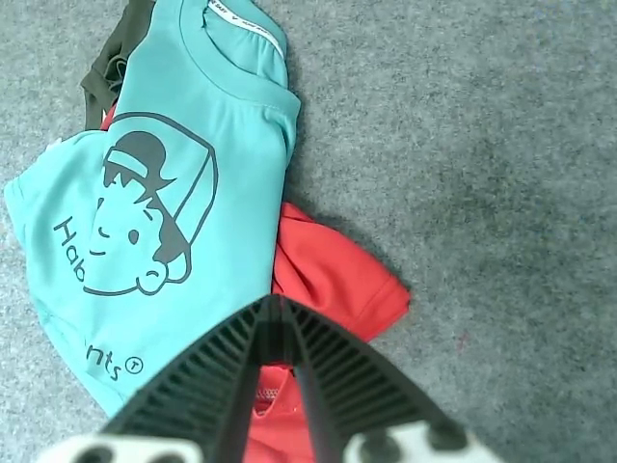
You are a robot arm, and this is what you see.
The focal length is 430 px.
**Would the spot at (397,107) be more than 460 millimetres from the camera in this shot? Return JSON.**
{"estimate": false}

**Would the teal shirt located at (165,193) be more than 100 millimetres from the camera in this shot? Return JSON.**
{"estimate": true}

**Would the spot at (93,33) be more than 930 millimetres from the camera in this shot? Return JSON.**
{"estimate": false}

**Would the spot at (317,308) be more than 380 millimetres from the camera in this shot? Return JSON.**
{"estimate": false}

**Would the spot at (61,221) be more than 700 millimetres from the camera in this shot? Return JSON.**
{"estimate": false}

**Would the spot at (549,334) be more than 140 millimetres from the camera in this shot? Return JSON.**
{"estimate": true}

